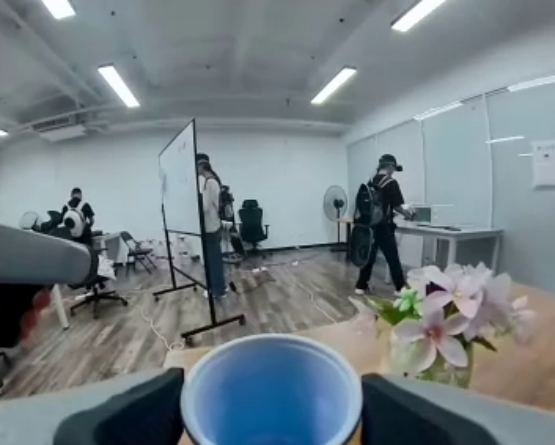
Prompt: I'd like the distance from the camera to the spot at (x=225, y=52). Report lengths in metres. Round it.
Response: 3.7 m or so.

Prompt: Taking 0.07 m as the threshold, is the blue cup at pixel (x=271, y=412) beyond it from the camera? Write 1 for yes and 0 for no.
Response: 1

